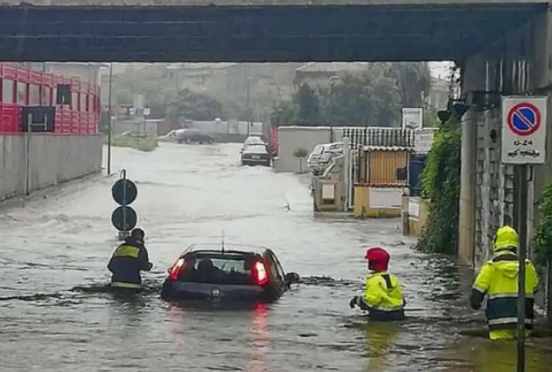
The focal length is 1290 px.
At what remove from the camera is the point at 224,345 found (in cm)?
1462

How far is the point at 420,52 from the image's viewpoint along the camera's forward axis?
80.3 ft

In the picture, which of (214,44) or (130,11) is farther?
(214,44)

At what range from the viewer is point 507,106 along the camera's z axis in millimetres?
11492

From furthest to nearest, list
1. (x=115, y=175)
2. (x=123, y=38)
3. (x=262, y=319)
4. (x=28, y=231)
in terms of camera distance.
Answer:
(x=115, y=175), (x=28, y=231), (x=123, y=38), (x=262, y=319)

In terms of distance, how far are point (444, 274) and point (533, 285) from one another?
11.0 metres

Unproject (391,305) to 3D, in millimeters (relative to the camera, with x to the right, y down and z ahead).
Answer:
(1505, 1558, 16765)

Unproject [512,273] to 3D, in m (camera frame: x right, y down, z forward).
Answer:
(2.51, 0.93, 13.73)

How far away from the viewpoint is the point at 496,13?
18.1m

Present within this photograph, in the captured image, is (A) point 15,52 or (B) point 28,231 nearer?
(A) point 15,52

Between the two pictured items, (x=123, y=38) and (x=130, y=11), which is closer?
(x=130, y=11)

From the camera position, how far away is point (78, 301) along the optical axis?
19.7m

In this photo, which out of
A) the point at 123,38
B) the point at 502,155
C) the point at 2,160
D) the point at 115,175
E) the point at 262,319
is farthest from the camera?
the point at 115,175

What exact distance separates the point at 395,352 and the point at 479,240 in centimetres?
1106

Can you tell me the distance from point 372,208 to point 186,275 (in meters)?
25.6

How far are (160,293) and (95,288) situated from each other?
8.76 ft

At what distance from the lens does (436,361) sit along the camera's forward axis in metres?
13.7

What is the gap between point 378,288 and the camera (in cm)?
1655

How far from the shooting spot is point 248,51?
24115mm

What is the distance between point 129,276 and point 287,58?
21.6ft

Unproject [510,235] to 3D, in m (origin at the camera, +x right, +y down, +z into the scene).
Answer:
(2.52, 0.53, 13.89)

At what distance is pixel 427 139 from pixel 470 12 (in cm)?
1758

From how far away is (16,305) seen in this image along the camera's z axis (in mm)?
19151
